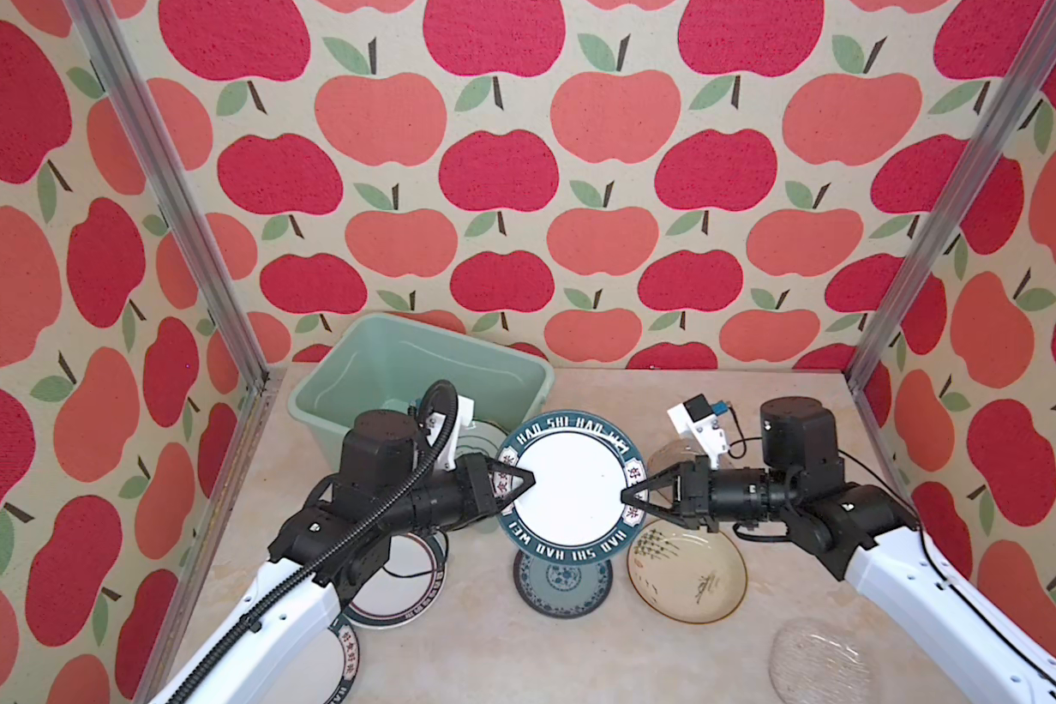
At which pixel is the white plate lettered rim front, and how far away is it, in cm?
(324, 677), 84.6 cm
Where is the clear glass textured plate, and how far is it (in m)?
(826, 674), 0.870 m
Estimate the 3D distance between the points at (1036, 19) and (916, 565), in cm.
76.9
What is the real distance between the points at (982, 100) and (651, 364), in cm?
63.5
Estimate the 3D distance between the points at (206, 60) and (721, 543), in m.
0.997
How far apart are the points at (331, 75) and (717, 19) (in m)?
0.526
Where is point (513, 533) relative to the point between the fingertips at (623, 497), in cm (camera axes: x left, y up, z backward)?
12.6, -3.5, 3.6
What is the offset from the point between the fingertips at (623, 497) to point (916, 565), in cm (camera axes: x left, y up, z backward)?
-20.5, -3.3, 20.8
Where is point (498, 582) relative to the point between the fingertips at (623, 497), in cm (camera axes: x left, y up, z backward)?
15.2, -15.3, -23.2
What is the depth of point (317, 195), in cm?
99.5
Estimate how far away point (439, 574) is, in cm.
94.8
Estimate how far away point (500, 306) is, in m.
1.167
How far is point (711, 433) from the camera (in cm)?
70.1
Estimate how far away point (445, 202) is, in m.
1.004
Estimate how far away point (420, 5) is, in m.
0.809
